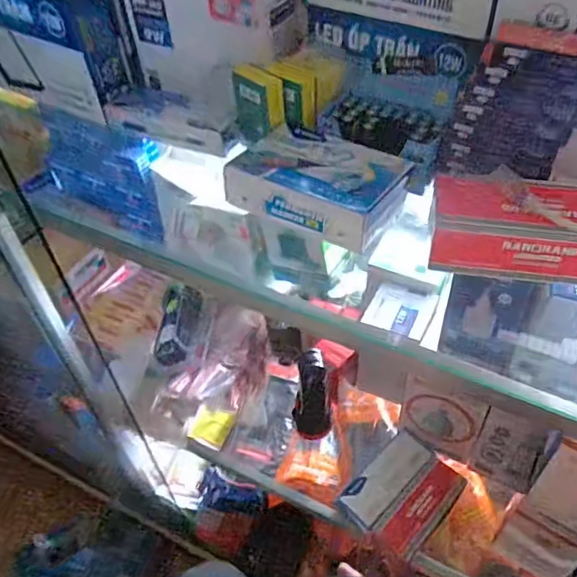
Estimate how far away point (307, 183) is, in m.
0.454
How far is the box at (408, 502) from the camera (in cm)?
63.4
